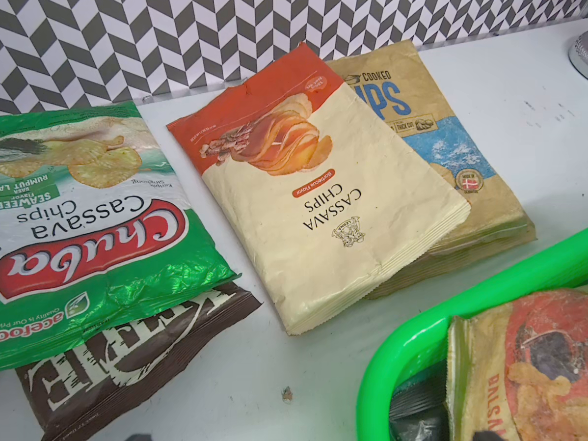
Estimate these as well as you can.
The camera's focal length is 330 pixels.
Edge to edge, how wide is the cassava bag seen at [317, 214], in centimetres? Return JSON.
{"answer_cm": 19.1}
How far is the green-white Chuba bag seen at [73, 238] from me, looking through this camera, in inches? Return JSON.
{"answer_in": 10.8}
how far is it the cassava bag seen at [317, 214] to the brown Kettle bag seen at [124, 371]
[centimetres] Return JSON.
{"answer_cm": 20.6}
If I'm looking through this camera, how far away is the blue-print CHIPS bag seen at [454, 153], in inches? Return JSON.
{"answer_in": 14.8}
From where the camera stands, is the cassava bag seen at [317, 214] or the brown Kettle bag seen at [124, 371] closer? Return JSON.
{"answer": "brown Kettle bag"}
